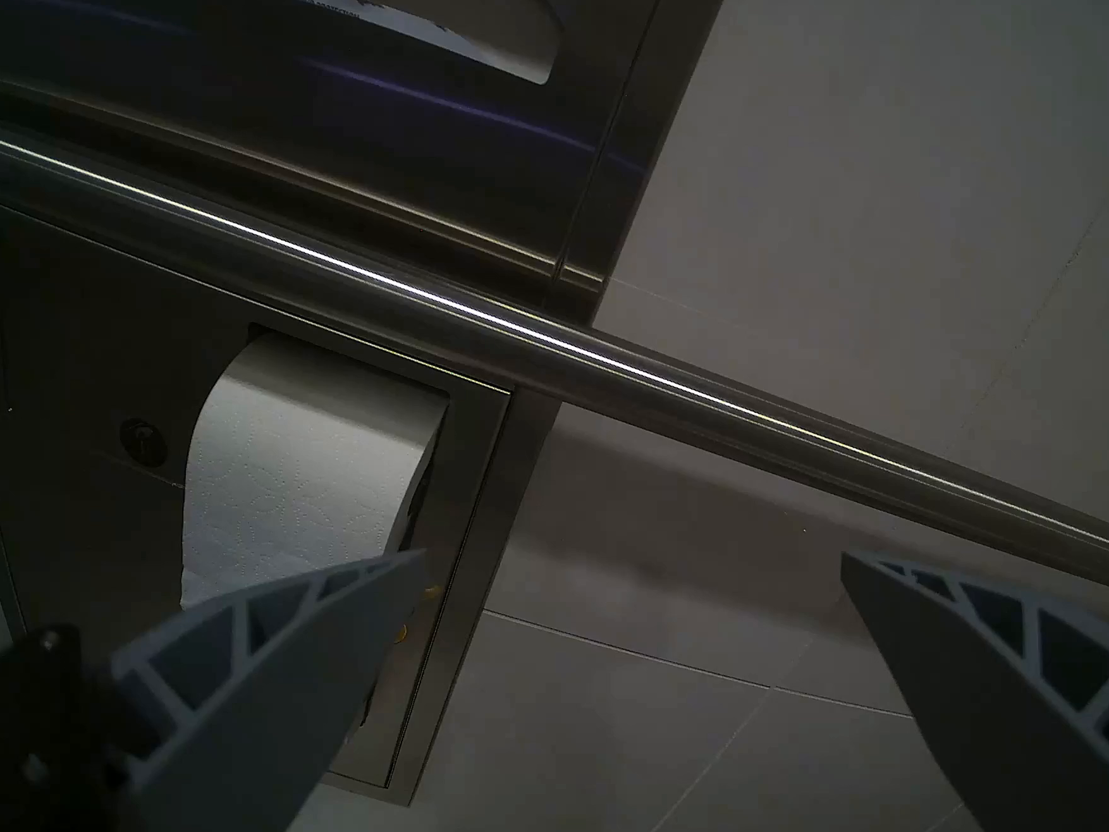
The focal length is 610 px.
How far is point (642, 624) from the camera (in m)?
0.448
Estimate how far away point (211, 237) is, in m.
0.255
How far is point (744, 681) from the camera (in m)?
0.478
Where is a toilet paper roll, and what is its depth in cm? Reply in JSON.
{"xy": [312, 445], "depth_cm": 32.4}
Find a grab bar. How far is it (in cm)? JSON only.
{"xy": [593, 371], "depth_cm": 28.2}
